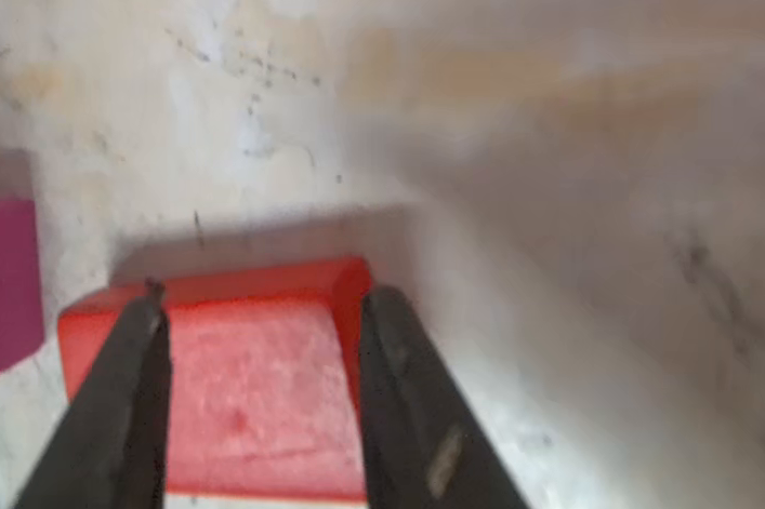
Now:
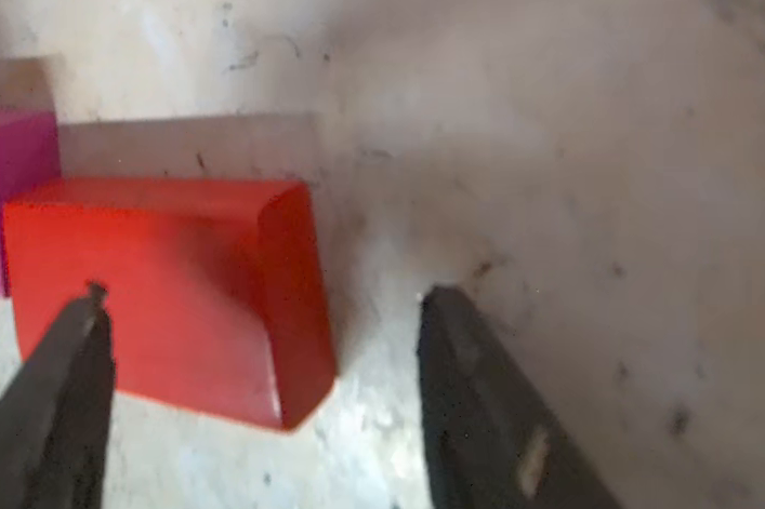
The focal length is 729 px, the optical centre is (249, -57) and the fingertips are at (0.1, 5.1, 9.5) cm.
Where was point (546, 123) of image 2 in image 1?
[519, 306]
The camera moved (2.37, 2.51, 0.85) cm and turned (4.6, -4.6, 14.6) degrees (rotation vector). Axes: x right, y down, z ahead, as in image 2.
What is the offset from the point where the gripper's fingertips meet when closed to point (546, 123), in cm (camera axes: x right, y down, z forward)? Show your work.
Same point in image 1: (519, 306)
Lens distortion: small, but non-square pixels can throw off triangulation
Depth ≈ 9.3 cm
Right of the camera ≈ 3.8 cm
Down from the camera ≈ 2.1 cm
Offset = (right, down, depth) − fingertips = (3.8, 2.1, 9.3) − (0.1, 5.1, 9.5) = (3.7, -3.0, -0.2) cm
Is that point where the fingertips would close? no
